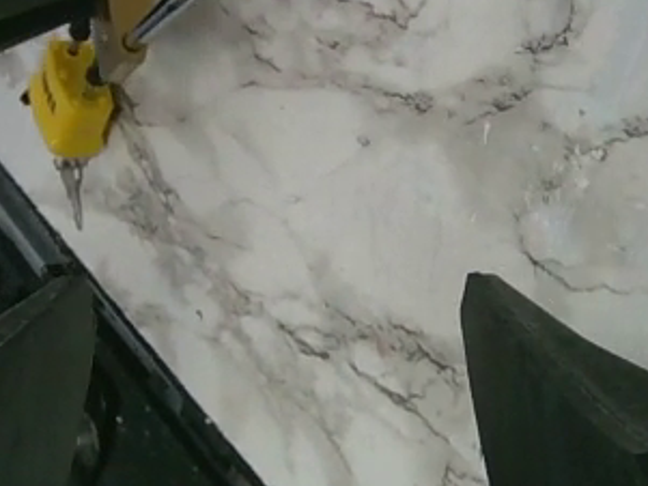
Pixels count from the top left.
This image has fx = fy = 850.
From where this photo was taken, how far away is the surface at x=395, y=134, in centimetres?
26.8 cm.
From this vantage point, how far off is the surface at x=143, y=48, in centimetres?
33.1 cm.
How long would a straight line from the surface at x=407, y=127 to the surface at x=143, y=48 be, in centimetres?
12.6 cm.
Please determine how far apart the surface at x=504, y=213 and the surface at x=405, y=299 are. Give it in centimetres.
4.9 cm.
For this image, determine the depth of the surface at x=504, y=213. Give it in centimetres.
24.0 cm.
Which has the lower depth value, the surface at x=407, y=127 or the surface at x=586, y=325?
The surface at x=586, y=325.
